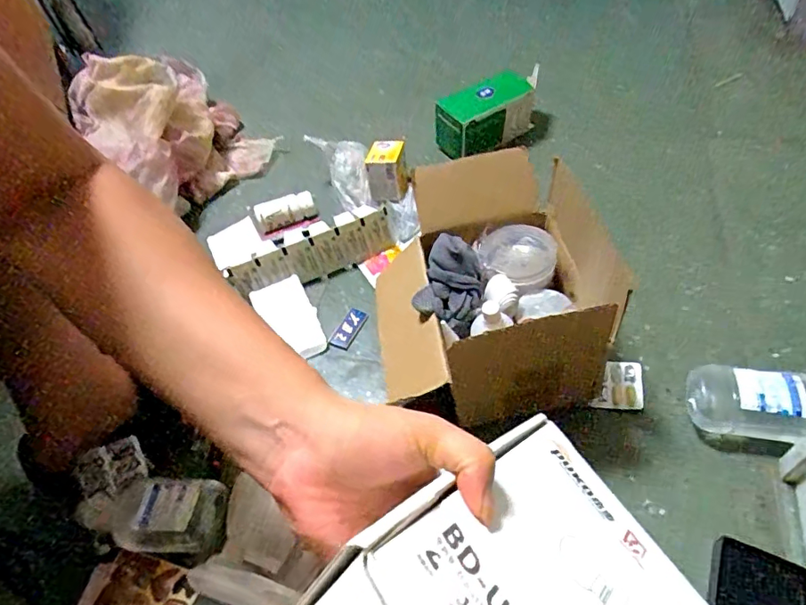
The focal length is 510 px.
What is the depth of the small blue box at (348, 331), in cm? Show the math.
Edge pixels: (361, 310), (335, 347)
Real size ≈ 5.4 cm
Size in pixels = √((361 − 335)² + (347 − 310)²) = 45 px
Depth = focal length × real size / size in pixels = 510 × 5.4 / 45 = 61.2 cm
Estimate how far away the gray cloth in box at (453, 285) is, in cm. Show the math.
Edge pixels: (456, 235), (425, 319)
Real size ≈ 9.3 cm
Size in pixels = √((456 − 425)² + (319 − 235)²) = 90 px
Depth = focal length × real size / size in pixels = 510 × 9.3 / 90 = 52.7 cm
